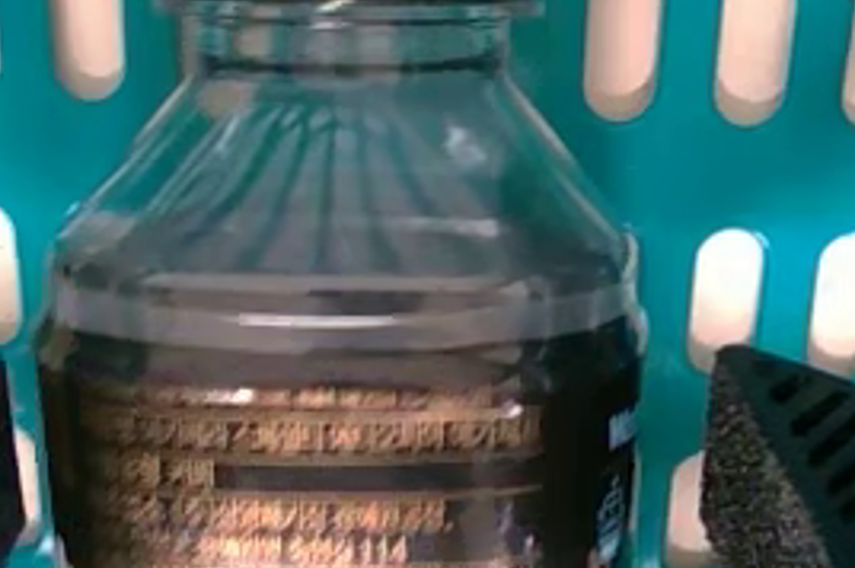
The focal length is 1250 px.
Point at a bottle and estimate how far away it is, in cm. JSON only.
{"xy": [339, 333], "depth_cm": 11.7}
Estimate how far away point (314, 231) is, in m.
0.119
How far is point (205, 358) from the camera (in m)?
0.117
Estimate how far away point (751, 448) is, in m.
0.120
